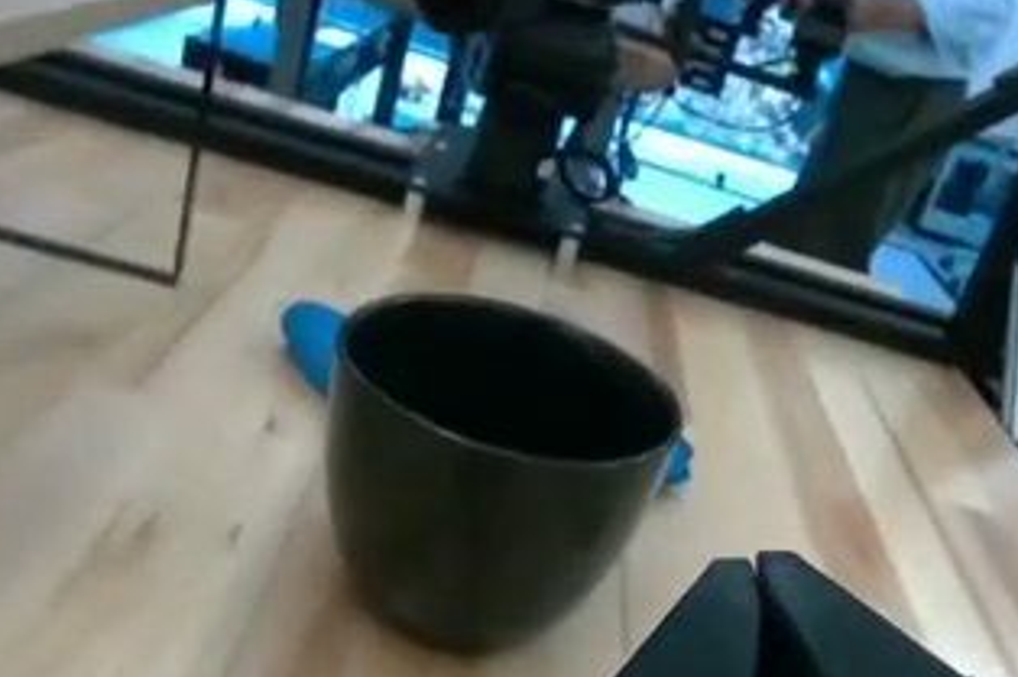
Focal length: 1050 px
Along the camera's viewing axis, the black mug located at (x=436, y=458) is 28.9cm out.
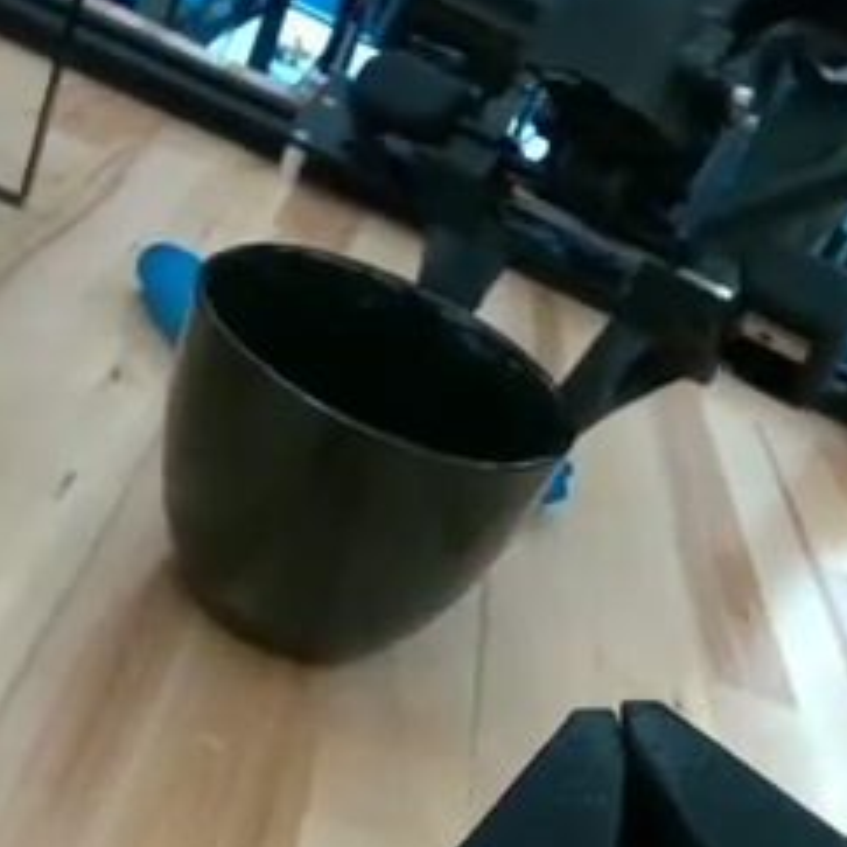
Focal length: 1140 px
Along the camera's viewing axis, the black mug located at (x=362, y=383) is 36.3cm out.
